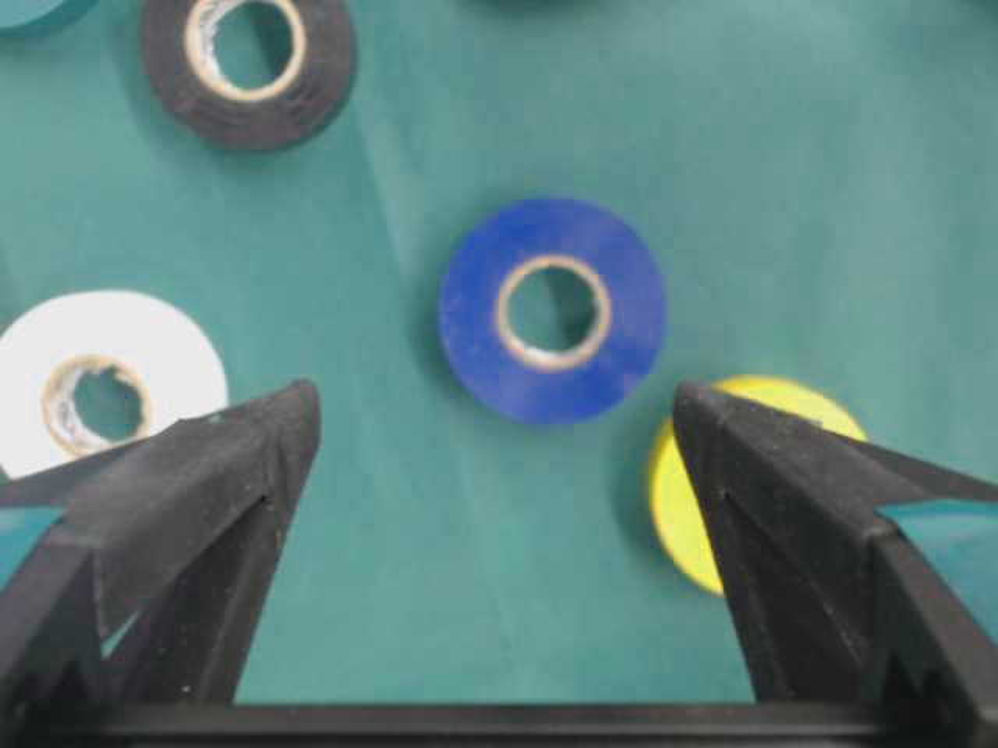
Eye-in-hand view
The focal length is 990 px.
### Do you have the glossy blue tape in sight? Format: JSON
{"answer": true}

